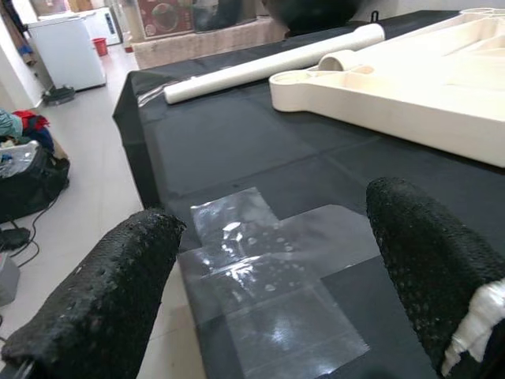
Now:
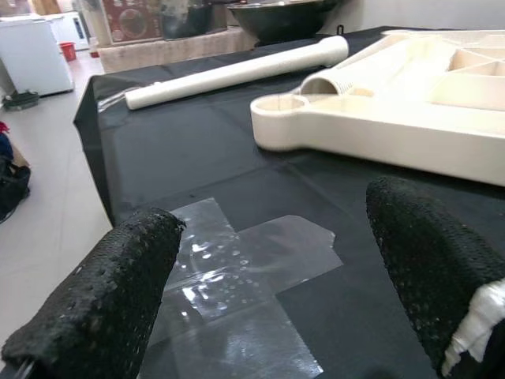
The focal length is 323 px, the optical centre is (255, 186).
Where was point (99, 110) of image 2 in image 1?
[140, 105]
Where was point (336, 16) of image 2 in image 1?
[370, 2]
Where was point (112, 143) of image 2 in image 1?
[154, 135]
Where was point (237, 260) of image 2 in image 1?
[282, 247]
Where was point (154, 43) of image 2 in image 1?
[185, 36]
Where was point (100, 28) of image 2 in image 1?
[134, 23]
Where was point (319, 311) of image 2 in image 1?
[364, 295]
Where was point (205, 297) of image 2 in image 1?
[254, 279]
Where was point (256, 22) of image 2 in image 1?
[286, 11]
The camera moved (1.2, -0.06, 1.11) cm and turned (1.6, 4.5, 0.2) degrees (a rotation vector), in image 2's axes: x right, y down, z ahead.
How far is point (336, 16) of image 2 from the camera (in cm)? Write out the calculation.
Match in image 1: (370, 2)
Lens distortion: small
Without the rotation = (370, 2) rotated by (-1.6, -4.5, -0.2) degrees = (340, 18)
Disparity in x = 340 - 336 = 4 px, too small to triangulate
Depth by eye ≈ 103.7 cm
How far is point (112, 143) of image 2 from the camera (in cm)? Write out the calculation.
Match in image 1: (154, 135)
Lens distortion: small
Without the rotation = (154, 135) rotated by (-1.6, -4.5, -0.2) degrees = (126, 143)
Disparity in x = 126 - 112 = 14 px
Pixels from centre = 126 - 255 = -129 px
Depth = (focal length × move right - pixels from centre × move ahead) / disparity = (323 × 1.2 - (-129) × 1.11) / 14 = (387.6 - (-143.19)) / 14 = 530.79 / 14 = 37.9 cm
